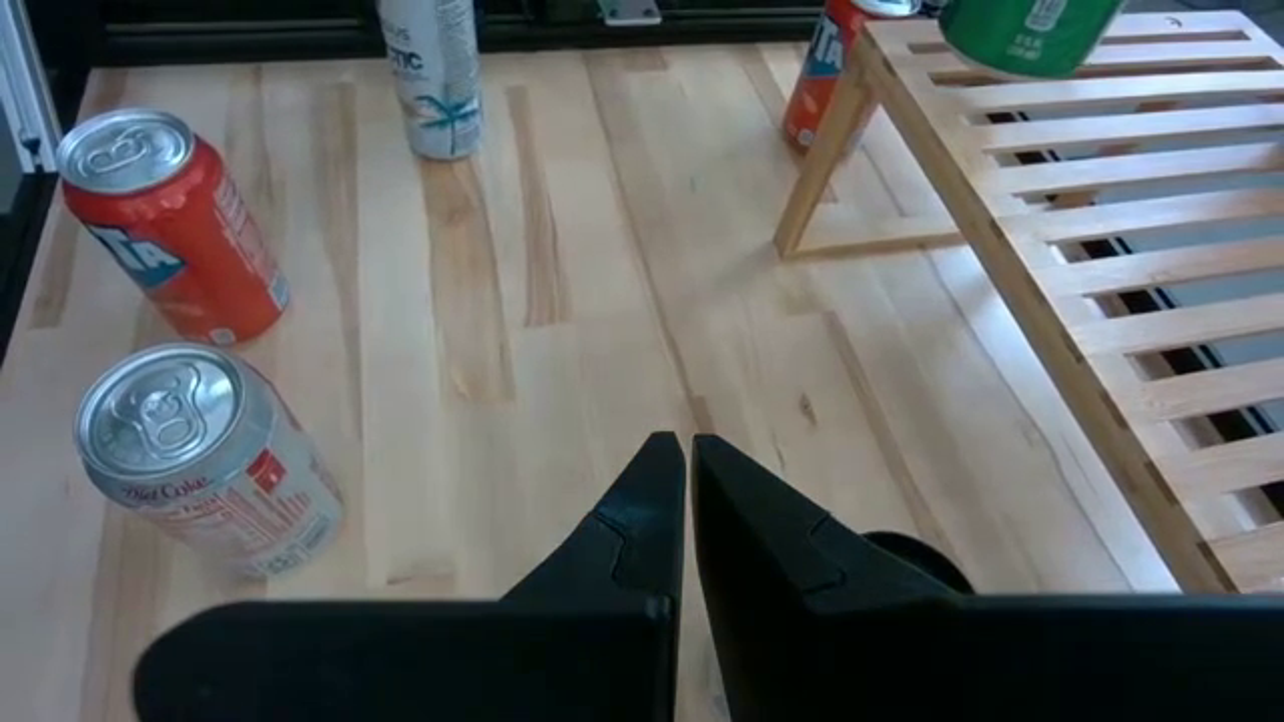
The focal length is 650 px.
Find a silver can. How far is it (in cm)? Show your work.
Location: (430, 103)
Edges: (395, 82), (479, 74)
Size in pixels = √((479 - 395)² + (82 - 74)²) = 84 px
Actual size ≈ 5.5 cm
Distance from the camera = focal length · actual size / size in pixels = 650 · 5.5 / 84 = 42.6 cm
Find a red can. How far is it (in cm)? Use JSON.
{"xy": [813, 93], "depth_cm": 49.2}
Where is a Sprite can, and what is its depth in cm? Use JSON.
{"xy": [1028, 39], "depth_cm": 27.1}
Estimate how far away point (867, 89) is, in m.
0.346
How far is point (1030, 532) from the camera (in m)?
0.374
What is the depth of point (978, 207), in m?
0.274
